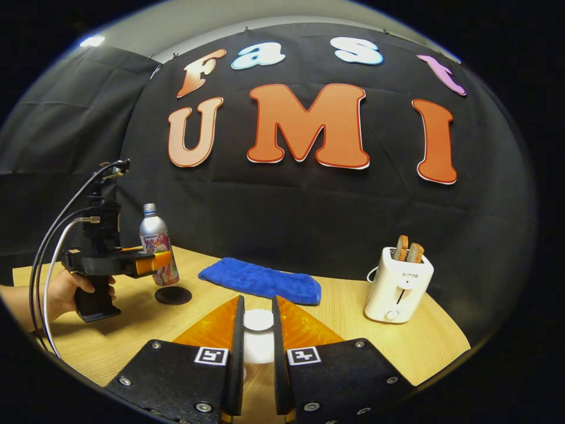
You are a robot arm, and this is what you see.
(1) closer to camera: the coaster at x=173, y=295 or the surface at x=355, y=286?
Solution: the coaster at x=173, y=295
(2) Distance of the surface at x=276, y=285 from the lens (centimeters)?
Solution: around 47.5 cm
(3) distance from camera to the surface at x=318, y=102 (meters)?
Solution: around 0.458 m
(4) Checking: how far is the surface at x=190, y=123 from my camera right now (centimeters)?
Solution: around 62.0 cm
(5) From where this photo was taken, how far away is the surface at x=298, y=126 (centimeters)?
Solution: around 49.7 cm
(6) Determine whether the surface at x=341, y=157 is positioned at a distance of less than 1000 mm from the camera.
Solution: yes
